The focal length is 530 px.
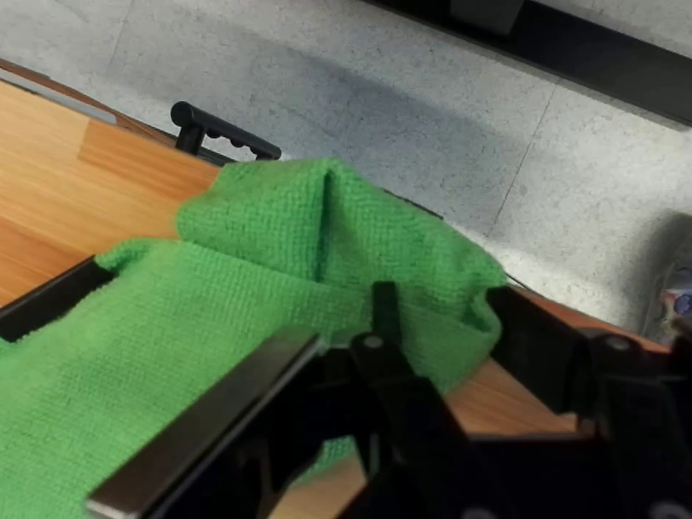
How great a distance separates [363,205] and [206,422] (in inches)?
3.49

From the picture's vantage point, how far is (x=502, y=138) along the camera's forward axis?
752 millimetres

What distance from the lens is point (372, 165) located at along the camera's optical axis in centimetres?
78.4

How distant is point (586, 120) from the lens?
0.731 m

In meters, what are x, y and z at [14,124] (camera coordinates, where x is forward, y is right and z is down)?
(0.200, -0.123, -0.050)

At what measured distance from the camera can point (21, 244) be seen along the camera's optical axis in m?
0.201

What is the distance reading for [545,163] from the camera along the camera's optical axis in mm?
744

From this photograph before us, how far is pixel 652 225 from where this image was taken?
72.7 centimetres

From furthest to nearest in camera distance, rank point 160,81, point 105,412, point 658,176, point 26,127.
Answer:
point 160,81 > point 658,176 > point 26,127 > point 105,412

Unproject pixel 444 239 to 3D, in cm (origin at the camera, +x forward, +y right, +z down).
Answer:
(16.6, 3.1, -0.6)

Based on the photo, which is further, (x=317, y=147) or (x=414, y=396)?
(x=317, y=147)

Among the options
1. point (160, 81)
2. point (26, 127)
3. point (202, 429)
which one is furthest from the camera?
point (160, 81)

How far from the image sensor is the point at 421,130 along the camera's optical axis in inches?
30.29

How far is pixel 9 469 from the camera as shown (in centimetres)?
16.9

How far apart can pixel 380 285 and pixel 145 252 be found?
0.081 metres

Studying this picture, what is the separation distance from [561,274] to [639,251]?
0.110 meters

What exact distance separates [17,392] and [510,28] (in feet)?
2.275

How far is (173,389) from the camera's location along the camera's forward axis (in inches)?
6.60

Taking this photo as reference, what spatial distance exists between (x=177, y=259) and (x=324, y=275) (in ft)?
0.156

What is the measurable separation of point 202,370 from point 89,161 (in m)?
0.090

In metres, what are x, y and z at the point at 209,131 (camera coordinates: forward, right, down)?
(0.393, -0.101, -0.095)

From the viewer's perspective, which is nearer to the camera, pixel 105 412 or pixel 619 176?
pixel 105 412

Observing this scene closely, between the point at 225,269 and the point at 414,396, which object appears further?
the point at 225,269
